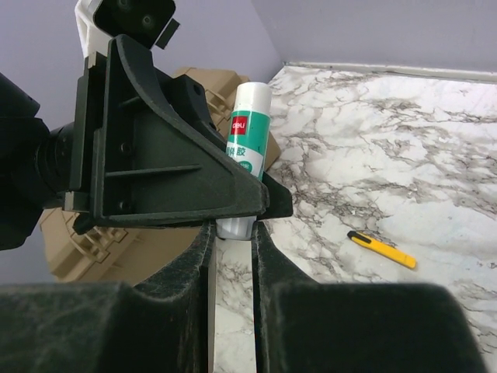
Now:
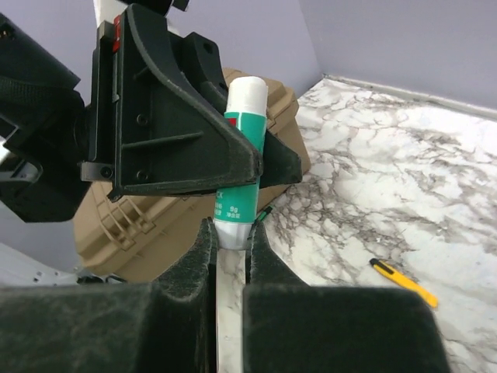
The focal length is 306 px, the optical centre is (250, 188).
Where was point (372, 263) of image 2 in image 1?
[350, 236]
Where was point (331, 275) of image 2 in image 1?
[312, 254]
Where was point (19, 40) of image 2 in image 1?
moved
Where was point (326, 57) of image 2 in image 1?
[283, 45]
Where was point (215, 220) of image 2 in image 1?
moved
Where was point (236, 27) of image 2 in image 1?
[188, 26]
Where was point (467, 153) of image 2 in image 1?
[427, 114]
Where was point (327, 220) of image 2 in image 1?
[302, 202]
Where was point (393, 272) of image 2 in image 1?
[370, 241]
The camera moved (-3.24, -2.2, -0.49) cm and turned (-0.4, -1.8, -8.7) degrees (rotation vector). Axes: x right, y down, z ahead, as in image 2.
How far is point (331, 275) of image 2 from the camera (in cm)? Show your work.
In image 1: (312, 254)
Lens distortion: small
Corrected for the turn = (312, 254) rotated by (0.4, 1.8, 8.7) degrees = (311, 262)
Parallax in x = 311 - 331 = -20 px
Pixels from centre = 311 - 250 = 61 px
Depth = (focal length × move right - pixels from centre × move ahead) / parallax = (306 × (-3.24) - 61 × (-0.49)) / (-20) = (-991.44 - (-29.89)) / (-20) = -961.55 / (-20) = 48.1 cm
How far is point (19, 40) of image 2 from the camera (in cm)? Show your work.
In image 1: it moved, so can't triangulate
Estimated depth ≈ 19.6 cm
